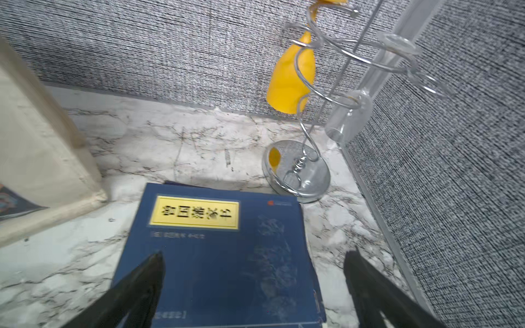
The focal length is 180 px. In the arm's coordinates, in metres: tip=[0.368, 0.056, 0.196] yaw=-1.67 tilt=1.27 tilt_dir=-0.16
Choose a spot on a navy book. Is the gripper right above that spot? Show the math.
Navy book: at (241, 278)
Spot straight below the gripper: (231, 310)
Error right in the picture ≈ 0.007 m
Error up in the picture ≈ 0.026 m
Picture right, in the arm's axes = (cos(yaw), sin(yaw)) = (cos(-1.67), sin(-1.67)) = (-0.099, -0.995)
Picture up, in the arm's axes = (-sin(yaw), cos(yaw)) = (0.995, -0.099)
Move = error right · picture right + error up · picture up = 0.007 · (-0.099, -0.995) + 0.026 · (0.995, -0.099) = (0.025, -0.010) m
Goal = tip + move = (0.368, 0.056) + (0.025, -0.010) = (0.393, 0.046) m
Length of the move = √(0.025² + (-0.010)²) = 0.027 m
Lined up (within 0.02 m)? 0.027 ≥ 0.02, so no
